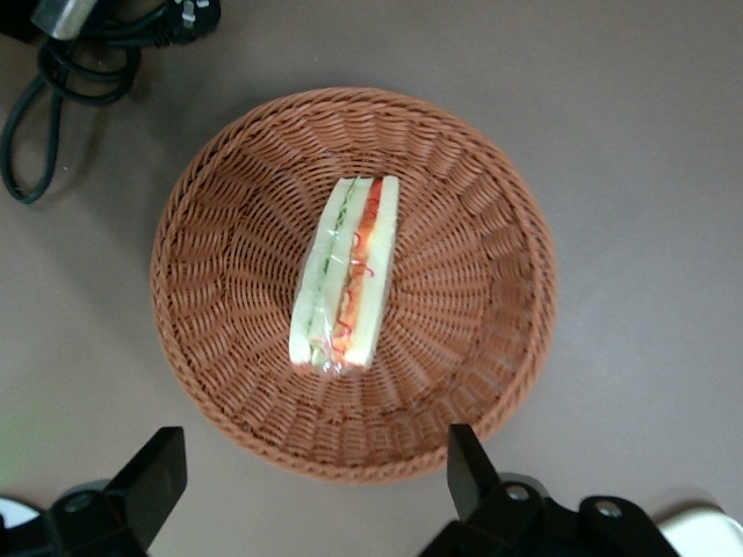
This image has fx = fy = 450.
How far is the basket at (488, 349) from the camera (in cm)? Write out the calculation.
True size ~ 28.9 cm
Edge pixels: (184, 385), (521, 181)
Size in pixels = sqrt((521 - 184)**2 + (385 - 181)**2) = 394 px
Depth = focal length * true size / size in pixels = 450 * 28.9 / 394 = 33.0 cm
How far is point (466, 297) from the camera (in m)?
0.36
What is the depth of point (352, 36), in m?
0.34
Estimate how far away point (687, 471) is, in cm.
39.4
